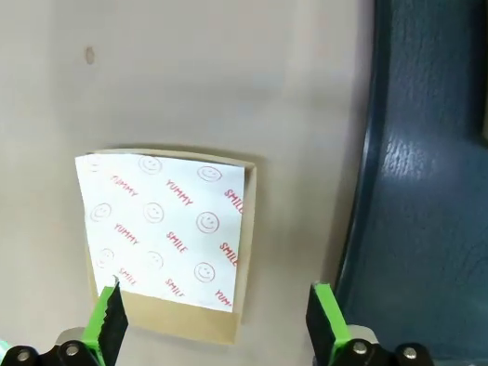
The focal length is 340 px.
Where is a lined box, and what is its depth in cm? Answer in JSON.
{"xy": [247, 239], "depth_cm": 26.0}
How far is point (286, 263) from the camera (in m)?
0.257
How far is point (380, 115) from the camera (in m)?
0.212
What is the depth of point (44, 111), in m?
0.282
